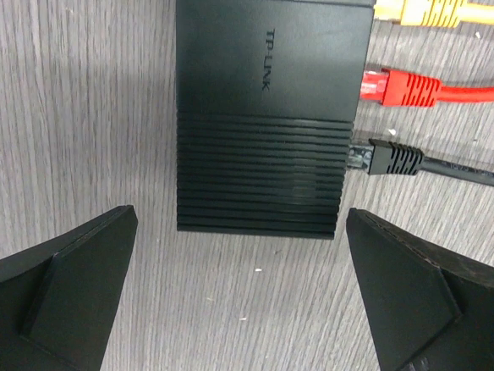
the red plug @ (x=400, y=89) offset from the jaw tips along pointing direction: 2.9 cm
the yellow plug @ (x=421, y=5) range from camera: 12.5 cm
the yellow plug @ (x=421, y=5) lateral offset from jaws: right: 6.4 cm
the TP-LINK lettering @ (x=269, y=60) distance from fingertips: 6.1 cm
the black plug @ (x=389, y=157) distance from fingertips: 6.5 cm
the red plug @ (x=400, y=89) left/right of gripper: right
